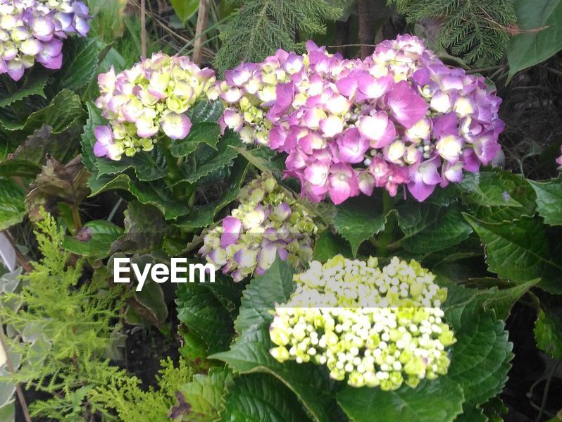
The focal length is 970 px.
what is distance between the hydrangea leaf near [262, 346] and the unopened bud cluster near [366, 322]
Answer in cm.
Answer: 7.7 cm
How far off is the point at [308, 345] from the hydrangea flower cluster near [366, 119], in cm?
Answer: 16.0 cm
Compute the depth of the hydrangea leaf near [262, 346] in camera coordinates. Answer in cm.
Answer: 66.9 cm
